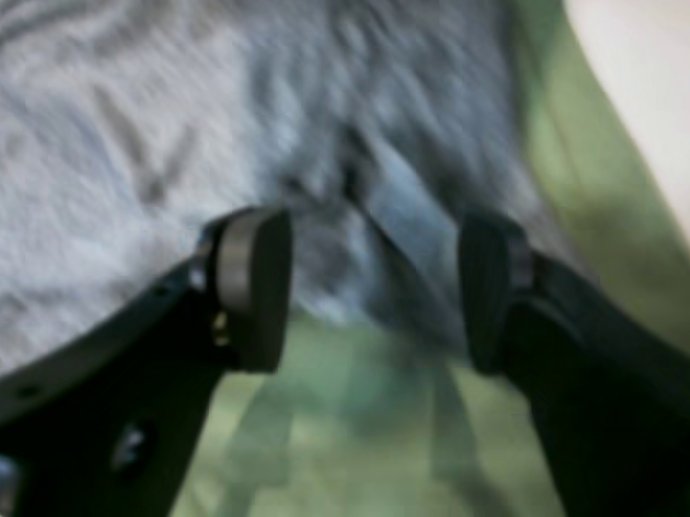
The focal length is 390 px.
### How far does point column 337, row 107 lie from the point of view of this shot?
I'd say 189 mm.

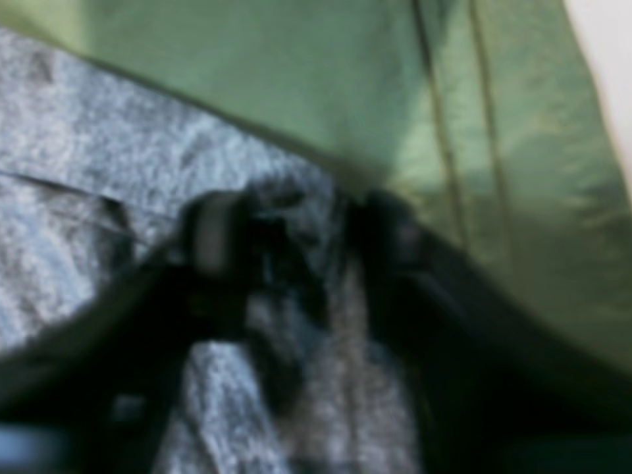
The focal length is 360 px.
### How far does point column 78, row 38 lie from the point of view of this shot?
I'd say 132 mm.

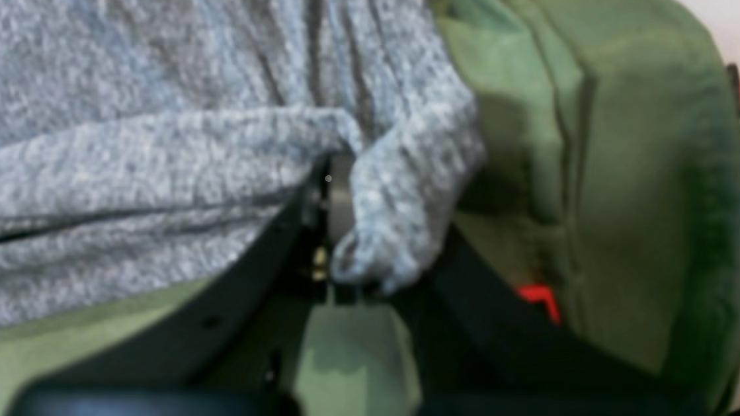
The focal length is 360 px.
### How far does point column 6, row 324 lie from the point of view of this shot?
I'd say 120 mm.

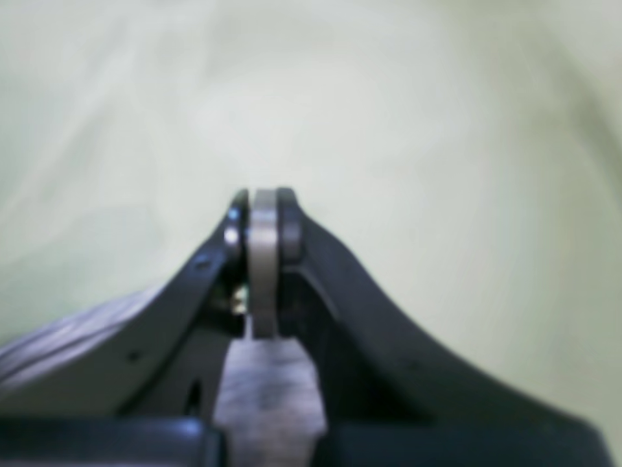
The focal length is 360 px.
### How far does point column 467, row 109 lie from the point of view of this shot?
I'd say 240 mm.

